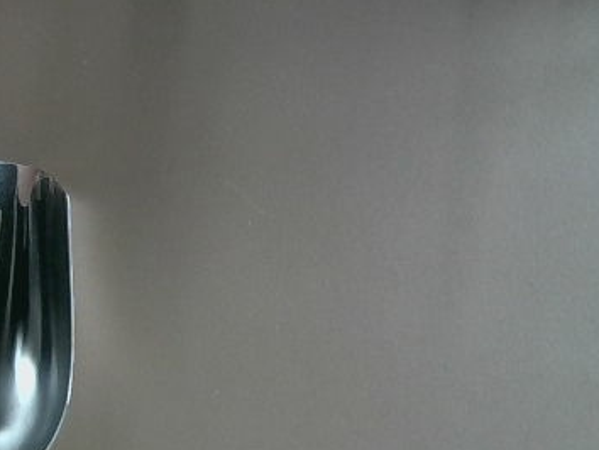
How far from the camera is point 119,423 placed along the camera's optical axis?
13.45 inches

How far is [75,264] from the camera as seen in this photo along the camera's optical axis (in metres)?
0.346

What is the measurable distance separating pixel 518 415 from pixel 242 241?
5.76 inches

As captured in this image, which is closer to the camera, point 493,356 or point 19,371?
point 19,371

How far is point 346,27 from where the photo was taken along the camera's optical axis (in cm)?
36.6

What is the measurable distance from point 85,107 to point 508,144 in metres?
0.193

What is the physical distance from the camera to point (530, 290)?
1.200 ft

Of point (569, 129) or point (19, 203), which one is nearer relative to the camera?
point (19, 203)

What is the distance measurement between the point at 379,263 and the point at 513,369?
0.251ft

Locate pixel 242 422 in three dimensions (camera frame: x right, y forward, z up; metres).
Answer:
(-0.025, 0.348, -0.089)

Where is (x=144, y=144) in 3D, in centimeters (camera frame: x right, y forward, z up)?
(-7.0, 35.2, 3.7)

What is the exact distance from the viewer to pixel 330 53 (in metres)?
0.364

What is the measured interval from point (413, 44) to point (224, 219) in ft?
0.385

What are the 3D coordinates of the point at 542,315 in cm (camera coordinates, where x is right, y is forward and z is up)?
(10.8, 36.5, -4.1)

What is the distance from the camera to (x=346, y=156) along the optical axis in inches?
14.24

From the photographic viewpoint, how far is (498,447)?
35.9cm

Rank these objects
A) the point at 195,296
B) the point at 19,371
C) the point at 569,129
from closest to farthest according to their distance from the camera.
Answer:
the point at 19,371
the point at 195,296
the point at 569,129

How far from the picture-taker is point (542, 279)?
0.367m

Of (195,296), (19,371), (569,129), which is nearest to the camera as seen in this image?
(19,371)

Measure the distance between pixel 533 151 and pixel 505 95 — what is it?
1.12 inches

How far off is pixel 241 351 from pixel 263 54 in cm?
13.5

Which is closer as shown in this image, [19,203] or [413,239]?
[19,203]

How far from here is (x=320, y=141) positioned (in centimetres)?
36.1
